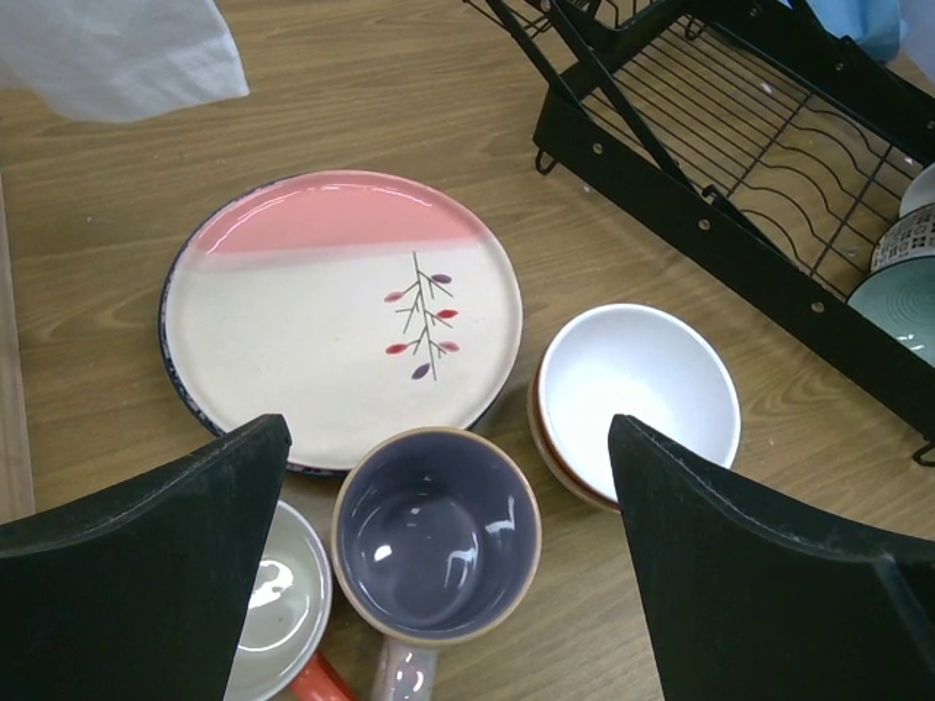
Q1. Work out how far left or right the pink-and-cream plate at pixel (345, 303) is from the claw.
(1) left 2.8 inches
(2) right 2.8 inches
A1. 1

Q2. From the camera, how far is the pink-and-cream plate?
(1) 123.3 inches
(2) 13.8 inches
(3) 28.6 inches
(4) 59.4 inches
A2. 2

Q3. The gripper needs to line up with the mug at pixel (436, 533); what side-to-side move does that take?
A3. left 0.6 inches

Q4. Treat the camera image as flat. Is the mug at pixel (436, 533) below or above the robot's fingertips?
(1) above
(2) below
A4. 2

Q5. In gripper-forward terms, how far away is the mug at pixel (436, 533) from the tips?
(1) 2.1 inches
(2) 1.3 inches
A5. 1

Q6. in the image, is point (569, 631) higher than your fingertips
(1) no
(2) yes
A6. 1

